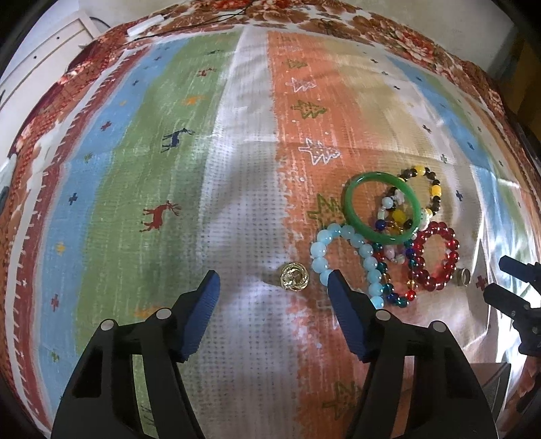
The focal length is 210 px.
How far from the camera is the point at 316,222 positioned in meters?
0.159

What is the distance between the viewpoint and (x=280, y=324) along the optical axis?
0.126 m

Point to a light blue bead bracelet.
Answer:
[344,260]

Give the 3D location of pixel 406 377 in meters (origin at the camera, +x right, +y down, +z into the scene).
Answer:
(0.110, 0.128, 0.109)

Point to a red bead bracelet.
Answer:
[436,260]

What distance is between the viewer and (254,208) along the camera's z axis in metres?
0.157

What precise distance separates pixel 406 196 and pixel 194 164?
0.196m

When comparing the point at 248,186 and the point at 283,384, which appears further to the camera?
the point at 248,186

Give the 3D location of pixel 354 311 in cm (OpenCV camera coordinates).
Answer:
(3.3, 3.7, 7.6)

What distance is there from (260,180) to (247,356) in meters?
0.133

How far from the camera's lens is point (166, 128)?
0.612 feet

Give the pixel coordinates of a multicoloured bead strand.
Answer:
[397,290]

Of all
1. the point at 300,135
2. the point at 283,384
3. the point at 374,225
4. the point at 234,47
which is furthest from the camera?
the point at 234,47

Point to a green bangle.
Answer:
(382, 209)

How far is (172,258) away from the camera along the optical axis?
136 millimetres

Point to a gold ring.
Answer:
[293, 276]

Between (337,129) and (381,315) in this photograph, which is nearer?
(381,315)

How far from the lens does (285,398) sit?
105 mm

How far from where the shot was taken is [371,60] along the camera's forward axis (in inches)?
12.37

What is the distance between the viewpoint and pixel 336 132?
20.2 centimetres

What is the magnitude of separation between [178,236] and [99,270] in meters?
0.082

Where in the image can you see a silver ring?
(462, 276)

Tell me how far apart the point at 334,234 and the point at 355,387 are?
12.3 centimetres
